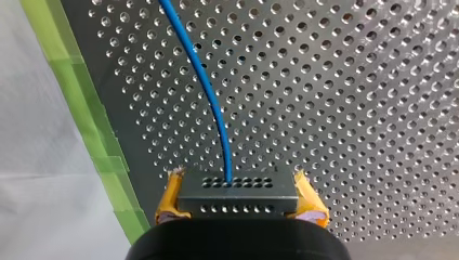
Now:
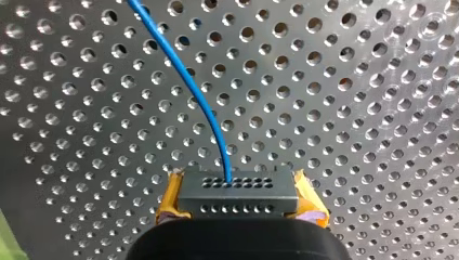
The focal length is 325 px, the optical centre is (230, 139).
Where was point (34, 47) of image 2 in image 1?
[158, 84]
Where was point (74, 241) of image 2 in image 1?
hidden
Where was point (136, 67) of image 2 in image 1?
[218, 94]
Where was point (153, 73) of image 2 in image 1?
[228, 97]
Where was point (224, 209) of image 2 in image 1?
moved
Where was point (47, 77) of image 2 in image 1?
[164, 101]
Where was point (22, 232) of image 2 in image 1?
[141, 196]
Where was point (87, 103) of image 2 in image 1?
[187, 115]
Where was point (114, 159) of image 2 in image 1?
[202, 149]
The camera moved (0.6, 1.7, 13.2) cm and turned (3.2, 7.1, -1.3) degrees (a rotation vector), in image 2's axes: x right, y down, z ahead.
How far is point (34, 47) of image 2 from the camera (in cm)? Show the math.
Match in image 1: (158, 84)
Lens distortion: small
With the camera's turn undone = (158, 84) rotated by (-3.2, -7.1, 1.3) degrees = (116, 99)
Parallax in x = 116 - 34 = 82 px
Pixels from centre = 116 - 230 = -114 px
Depth = (focal length * move right - pixels from centre * move ahead) / parallax = (325 * 0.6 - (-114) * 13.2) / 82 = (195 - (-1504.8)) / 82 = 1699.8 / 82 = 20.7 cm
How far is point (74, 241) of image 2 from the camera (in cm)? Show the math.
Match in image 1: hidden, so can't triangulate
Depth by eye ≈ 28.6 cm
